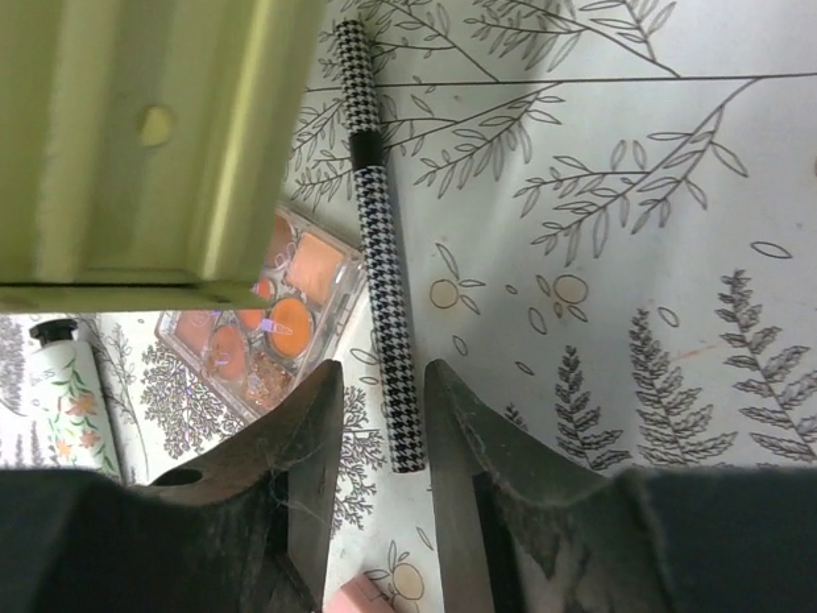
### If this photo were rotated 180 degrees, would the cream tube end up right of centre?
yes

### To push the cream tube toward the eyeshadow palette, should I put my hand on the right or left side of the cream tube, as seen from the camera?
left

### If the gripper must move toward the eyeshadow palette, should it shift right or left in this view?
left

